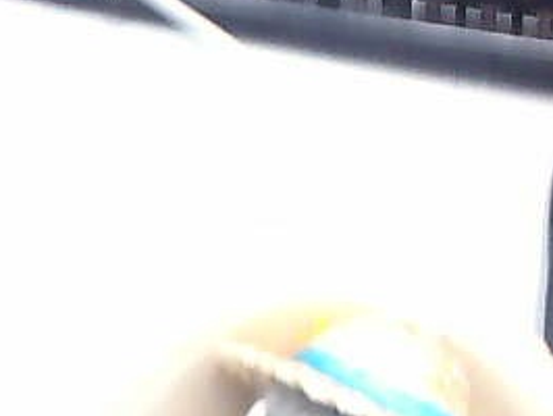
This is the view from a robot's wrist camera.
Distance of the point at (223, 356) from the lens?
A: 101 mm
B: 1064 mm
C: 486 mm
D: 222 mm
D

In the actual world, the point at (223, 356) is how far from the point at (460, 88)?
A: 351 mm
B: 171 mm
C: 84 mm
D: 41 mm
B

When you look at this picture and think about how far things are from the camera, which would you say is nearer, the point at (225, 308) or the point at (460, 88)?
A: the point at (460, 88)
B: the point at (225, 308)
B

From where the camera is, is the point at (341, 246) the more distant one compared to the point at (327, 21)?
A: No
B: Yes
A

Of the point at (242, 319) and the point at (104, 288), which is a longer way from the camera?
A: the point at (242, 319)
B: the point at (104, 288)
B

